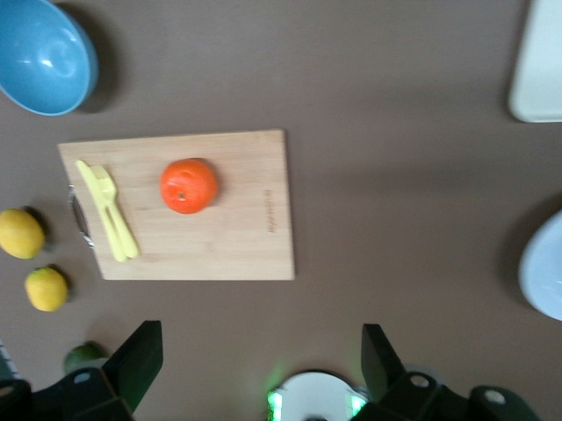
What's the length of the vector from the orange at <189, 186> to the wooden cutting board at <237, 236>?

12.4 centimetres.

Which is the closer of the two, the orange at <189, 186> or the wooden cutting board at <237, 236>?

The orange.

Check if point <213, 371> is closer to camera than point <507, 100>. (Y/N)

N.

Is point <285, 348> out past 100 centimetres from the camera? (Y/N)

N.

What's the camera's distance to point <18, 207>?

55.7 centimetres.

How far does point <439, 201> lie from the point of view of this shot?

48.9 centimetres.

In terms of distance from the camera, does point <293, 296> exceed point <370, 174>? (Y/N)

Y.

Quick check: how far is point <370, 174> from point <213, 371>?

48.9 centimetres.

